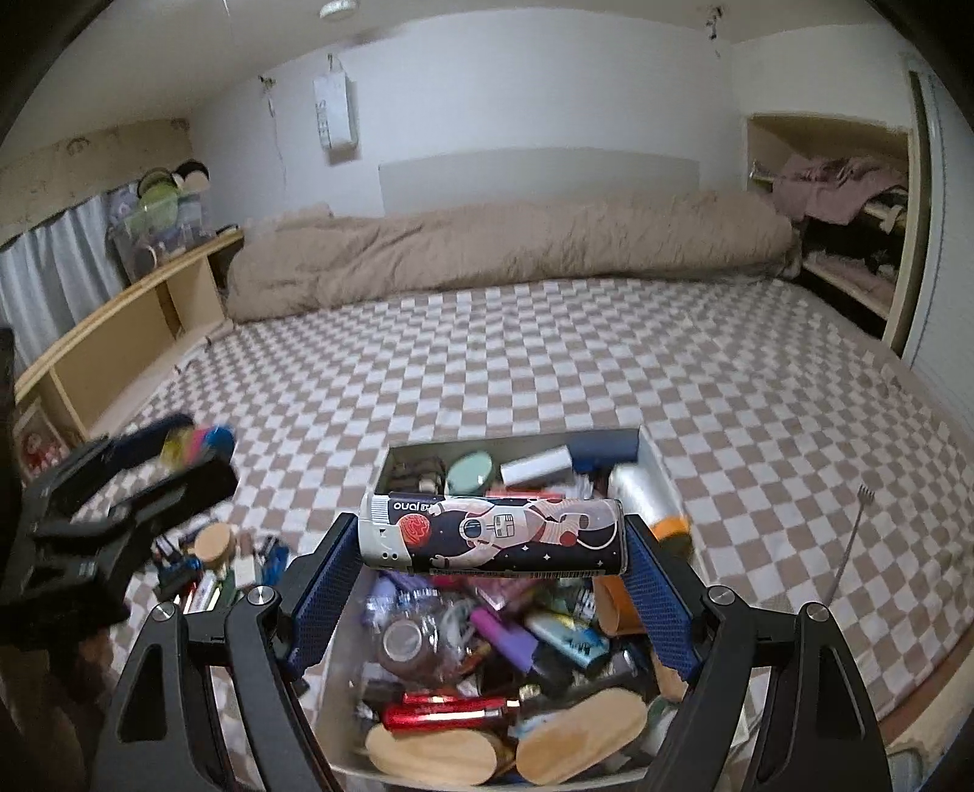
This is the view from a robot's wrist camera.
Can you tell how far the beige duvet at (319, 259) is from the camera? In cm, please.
101.0
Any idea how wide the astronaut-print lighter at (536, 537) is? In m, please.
0.023
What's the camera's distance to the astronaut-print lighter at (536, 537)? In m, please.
0.103
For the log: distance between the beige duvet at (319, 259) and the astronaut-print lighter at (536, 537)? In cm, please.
118.3
